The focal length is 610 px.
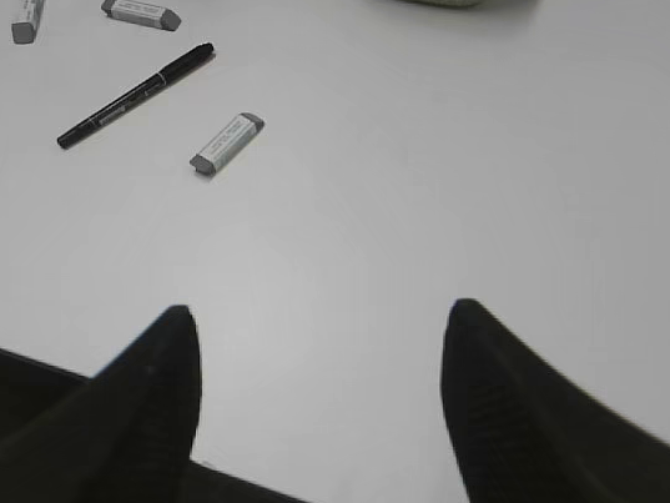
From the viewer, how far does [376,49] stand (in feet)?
1.582

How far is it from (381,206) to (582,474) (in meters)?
0.346

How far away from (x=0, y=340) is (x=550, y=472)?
372mm

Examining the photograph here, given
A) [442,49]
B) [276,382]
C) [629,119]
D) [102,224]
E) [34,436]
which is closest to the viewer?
[34,436]

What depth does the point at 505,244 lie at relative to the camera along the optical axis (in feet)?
1.298

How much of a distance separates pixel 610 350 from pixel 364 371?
14.3cm

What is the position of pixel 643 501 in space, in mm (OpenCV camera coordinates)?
(30, 25, 62)

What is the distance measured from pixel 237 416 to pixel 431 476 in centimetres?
10.9

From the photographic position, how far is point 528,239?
0.397 meters

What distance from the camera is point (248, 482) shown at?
32.9 cm

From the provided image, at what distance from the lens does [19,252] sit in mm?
397

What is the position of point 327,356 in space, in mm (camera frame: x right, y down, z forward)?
(-4, 61, 361)

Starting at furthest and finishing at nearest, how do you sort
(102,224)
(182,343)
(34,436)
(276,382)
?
(102,224) > (276,382) > (182,343) > (34,436)

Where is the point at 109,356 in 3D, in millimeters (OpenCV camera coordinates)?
(-132, 61, 363)

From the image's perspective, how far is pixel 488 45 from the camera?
48.3 centimetres

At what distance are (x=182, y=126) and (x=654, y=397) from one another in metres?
0.351

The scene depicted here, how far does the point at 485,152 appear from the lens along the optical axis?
16.97 inches

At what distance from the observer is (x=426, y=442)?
1.109ft

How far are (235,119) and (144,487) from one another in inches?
14.69

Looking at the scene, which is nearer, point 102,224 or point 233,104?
point 102,224

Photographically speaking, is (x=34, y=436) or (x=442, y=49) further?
(x=442, y=49)

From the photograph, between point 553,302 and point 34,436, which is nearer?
point 34,436

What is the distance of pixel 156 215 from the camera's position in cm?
40.9
